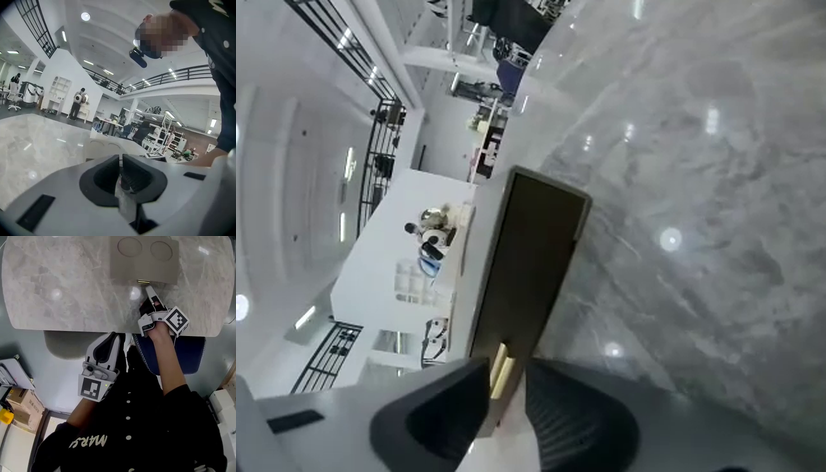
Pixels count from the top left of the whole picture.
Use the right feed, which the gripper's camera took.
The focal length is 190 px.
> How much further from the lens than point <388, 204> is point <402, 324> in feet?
1.6 ft.
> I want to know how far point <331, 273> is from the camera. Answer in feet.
14.8 ft.
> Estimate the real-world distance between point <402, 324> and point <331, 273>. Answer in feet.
13.2 ft.
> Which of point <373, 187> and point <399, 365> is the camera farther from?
Point <373, 187>.
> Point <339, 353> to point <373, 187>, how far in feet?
14.2 ft.
